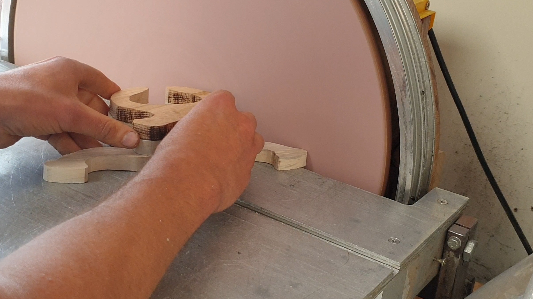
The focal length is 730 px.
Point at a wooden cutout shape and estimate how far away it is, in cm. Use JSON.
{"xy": [136, 162], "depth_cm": 89.0}
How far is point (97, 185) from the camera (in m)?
0.864
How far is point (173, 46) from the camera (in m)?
1.018
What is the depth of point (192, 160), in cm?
76.5
